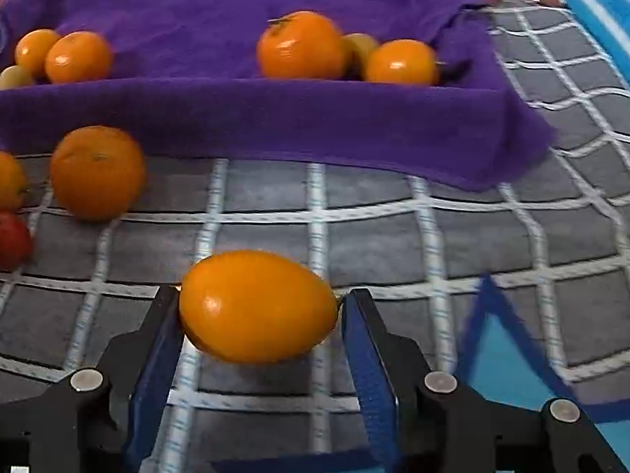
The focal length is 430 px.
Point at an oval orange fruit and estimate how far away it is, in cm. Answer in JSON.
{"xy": [257, 306], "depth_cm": 10.3}
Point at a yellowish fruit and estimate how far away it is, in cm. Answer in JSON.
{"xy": [365, 50], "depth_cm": 21.0}
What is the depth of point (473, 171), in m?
0.167
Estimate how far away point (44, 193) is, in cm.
19.0
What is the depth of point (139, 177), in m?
0.173
